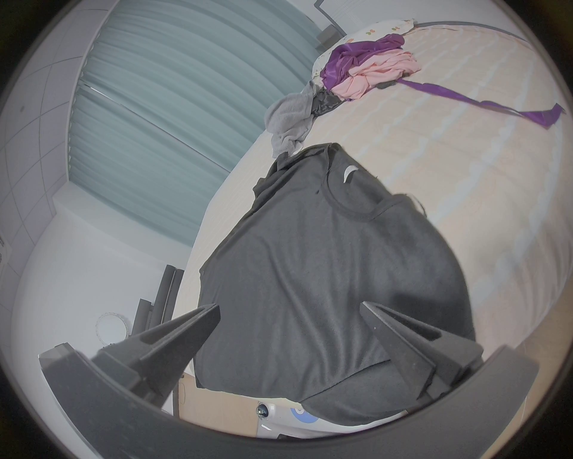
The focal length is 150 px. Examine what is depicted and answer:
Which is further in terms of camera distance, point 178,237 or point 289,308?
point 178,237

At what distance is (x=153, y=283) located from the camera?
182.2 centimetres

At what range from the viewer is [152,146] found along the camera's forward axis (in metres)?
1.248

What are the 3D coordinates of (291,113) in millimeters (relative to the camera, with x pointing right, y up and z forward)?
(16, 342, 392)

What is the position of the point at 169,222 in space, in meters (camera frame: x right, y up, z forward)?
(-1.787, 0.109, 2.025)

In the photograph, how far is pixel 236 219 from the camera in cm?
52.9

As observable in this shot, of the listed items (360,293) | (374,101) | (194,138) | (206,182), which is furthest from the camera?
(206,182)

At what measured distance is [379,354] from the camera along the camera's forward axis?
9.5cm

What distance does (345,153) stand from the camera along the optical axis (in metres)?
0.242

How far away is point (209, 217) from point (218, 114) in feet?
3.399

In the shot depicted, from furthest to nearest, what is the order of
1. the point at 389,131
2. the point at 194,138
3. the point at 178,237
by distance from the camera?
the point at 178,237 → the point at 194,138 → the point at 389,131

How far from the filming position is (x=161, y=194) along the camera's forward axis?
5.496 feet

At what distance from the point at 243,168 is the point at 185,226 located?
5.985ft

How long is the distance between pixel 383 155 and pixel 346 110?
23.0cm

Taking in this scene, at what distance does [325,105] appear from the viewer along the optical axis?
383 millimetres

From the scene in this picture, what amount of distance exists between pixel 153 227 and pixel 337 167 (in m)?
2.855

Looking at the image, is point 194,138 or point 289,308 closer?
point 289,308

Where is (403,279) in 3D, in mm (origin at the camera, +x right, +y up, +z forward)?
(102, -43, 110)

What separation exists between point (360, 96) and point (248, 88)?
1335mm

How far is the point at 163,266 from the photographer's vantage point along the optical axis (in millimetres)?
2017

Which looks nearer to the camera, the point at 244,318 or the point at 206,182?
the point at 244,318

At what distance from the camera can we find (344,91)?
1.011 ft

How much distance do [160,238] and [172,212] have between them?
2.144ft
